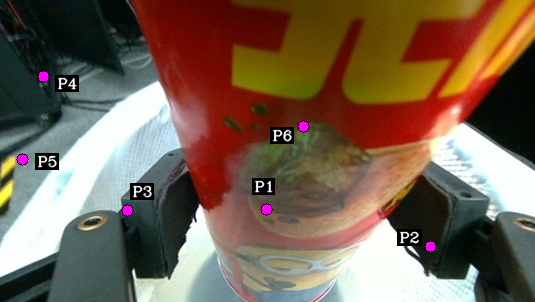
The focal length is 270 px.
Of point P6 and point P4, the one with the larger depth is point P4.
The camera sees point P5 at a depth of 1.270 m.
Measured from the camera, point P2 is 0.076 m away.
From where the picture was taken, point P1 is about 0.060 m away.
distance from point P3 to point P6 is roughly 0.051 m
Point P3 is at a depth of 0.068 m.
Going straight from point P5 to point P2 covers 1.689 m.
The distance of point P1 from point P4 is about 1.909 m.
